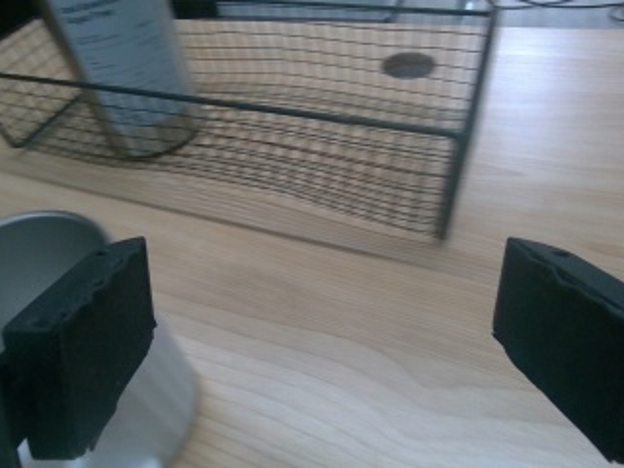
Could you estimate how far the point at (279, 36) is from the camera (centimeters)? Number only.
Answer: 46.4
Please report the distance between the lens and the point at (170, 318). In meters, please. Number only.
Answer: 0.238
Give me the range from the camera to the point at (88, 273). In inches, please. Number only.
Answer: 2.9
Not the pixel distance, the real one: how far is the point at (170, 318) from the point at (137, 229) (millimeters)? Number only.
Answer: 82
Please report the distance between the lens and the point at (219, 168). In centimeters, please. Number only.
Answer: 32.1
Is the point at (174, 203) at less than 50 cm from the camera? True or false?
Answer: true
